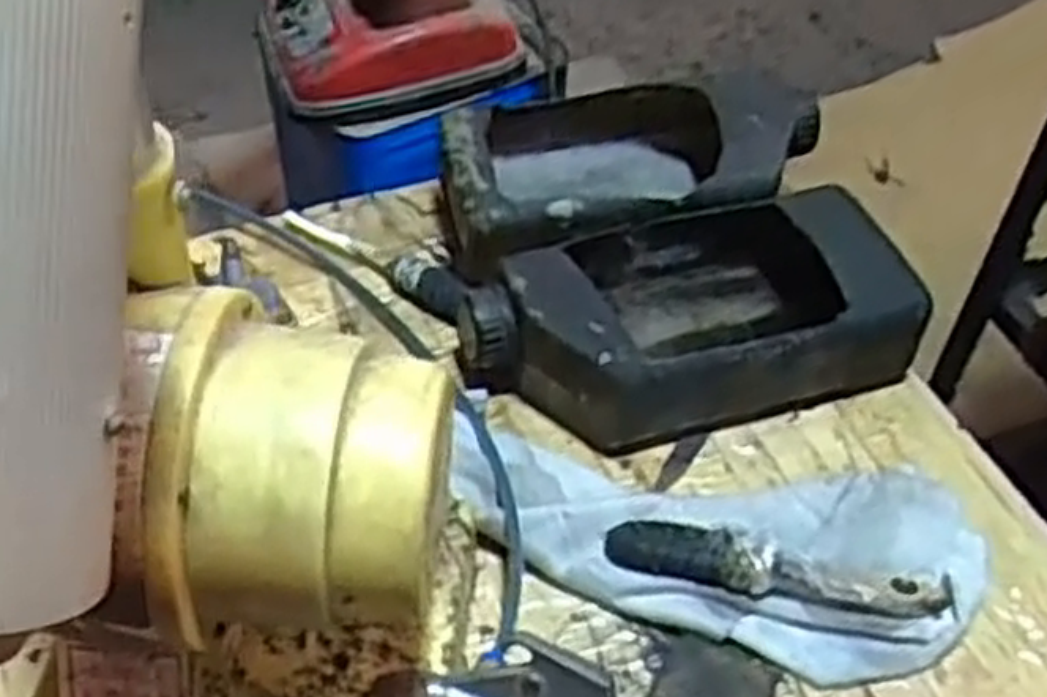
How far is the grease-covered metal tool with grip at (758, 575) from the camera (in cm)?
55.8
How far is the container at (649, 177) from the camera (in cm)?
72.7
